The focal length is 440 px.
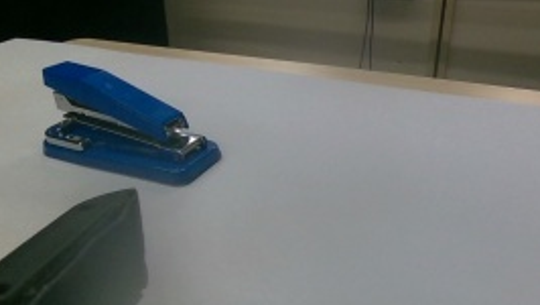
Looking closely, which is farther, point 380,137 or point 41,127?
point 41,127

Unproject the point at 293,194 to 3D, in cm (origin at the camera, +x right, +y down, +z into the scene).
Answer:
(1.5, 2.6, 27.5)

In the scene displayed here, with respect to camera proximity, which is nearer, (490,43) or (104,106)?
(104,106)

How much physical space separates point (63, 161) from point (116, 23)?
1038mm

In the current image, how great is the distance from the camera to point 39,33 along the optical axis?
1076 millimetres

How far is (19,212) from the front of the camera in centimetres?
28.0

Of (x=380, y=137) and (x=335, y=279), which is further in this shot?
(x=380, y=137)

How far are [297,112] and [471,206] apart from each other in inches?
7.02

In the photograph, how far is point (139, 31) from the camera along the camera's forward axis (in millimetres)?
1359

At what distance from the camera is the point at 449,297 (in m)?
0.19

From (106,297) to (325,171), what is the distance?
0.755 feet

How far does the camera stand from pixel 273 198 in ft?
0.90

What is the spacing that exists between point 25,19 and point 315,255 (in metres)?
1.04

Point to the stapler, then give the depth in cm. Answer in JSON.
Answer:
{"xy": [128, 125], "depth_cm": 31.2}

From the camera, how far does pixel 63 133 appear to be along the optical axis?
33.9 centimetres

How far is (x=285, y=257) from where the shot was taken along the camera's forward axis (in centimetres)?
22.6

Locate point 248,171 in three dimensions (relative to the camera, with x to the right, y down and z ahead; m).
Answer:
(-0.014, 0.013, 0.304)

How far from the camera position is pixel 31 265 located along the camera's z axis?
0.07 m
